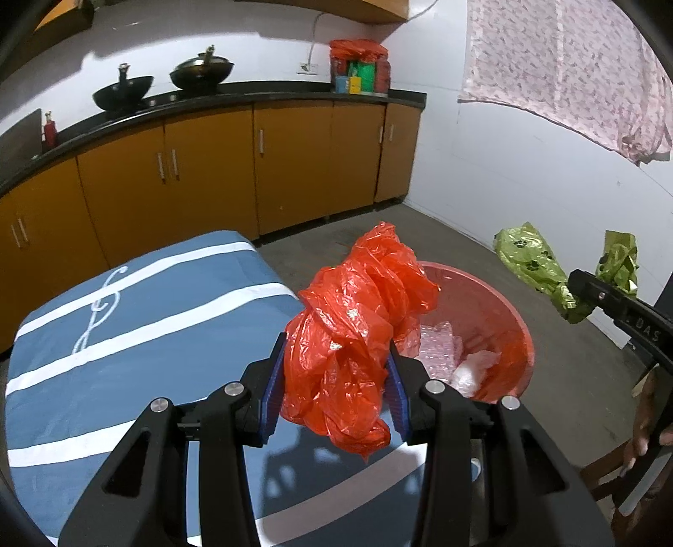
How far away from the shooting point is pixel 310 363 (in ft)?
0.301

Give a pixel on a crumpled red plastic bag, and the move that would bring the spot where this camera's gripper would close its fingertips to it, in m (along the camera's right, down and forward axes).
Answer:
(358,320), offset (0.009, -0.017, -0.031)

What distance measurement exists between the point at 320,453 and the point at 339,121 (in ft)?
4.360

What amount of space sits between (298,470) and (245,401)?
0.507 feet

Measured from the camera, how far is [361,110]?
1.175 meters

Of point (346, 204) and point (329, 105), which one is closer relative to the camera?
point (329, 105)

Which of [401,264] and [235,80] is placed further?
[235,80]

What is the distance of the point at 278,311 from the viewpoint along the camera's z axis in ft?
0.997

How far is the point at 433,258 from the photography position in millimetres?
1312

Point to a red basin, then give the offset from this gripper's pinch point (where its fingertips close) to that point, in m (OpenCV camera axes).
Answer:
(511, 324), offset (0.273, 0.044, 0.201)

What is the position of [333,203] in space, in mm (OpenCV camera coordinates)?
(-17, -400, 1427)

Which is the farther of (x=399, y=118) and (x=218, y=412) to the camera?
(x=399, y=118)

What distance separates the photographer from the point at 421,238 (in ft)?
4.830

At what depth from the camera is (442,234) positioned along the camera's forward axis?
5.025 feet

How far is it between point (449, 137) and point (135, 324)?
1748mm

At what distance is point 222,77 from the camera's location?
0.861m

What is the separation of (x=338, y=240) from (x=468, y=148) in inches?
38.93

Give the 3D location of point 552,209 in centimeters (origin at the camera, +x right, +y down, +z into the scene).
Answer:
(118.7, -35.1, 101.8)

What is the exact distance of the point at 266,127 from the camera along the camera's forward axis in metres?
0.949
